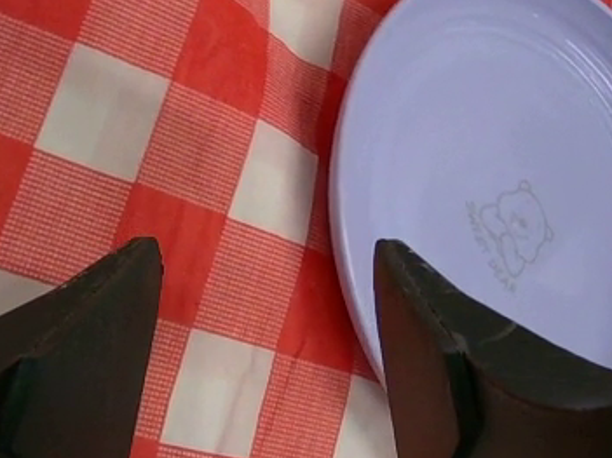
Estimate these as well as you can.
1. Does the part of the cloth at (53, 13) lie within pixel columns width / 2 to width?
no
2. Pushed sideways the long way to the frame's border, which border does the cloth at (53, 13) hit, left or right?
right
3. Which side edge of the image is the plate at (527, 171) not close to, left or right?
left
